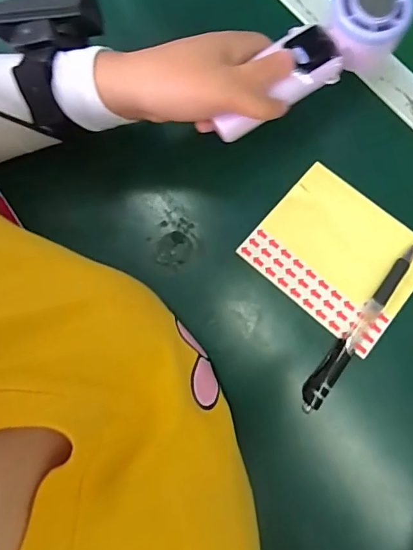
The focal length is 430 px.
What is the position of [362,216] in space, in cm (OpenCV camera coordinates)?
(12.6, -4.8, 32.3)

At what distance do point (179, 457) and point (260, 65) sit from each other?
0.232m

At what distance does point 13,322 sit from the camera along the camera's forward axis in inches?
8.78

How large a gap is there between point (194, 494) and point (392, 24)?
30.1 cm

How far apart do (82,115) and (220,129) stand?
9.2 centimetres

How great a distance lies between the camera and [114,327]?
9.79 inches

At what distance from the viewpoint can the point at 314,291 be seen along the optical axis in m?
0.319

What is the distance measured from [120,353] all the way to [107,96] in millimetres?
160

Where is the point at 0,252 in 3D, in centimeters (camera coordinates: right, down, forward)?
(-10.0, -1.6, 25.0)

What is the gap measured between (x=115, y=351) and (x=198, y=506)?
0.266ft

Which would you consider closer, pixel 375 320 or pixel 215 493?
pixel 215 493

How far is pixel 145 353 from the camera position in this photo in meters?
0.251

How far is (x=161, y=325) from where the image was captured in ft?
0.886

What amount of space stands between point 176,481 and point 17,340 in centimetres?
9.6

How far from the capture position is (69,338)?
23.3 centimetres

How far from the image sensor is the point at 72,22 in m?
0.287

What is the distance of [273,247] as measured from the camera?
33.0cm

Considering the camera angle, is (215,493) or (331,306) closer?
(215,493)

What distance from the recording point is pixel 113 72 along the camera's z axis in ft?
0.904

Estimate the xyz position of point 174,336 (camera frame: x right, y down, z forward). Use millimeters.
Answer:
(-14, 32, 272)
